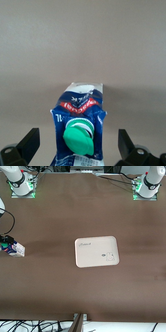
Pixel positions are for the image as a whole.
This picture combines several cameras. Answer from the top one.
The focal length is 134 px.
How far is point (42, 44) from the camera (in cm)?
31.2
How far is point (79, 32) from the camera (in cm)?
30.3
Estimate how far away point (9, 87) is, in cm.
33.6
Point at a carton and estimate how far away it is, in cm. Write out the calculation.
Position in the image: (79, 110)
Opposite edges: (54, 124), (102, 124)
Size in pixels = 102 - 54 = 48 px
Actual size: about 5.3 cm
Distance = focal length * actual size / size in pixels = 134 * 5.3 / 48 = 14.8 cm
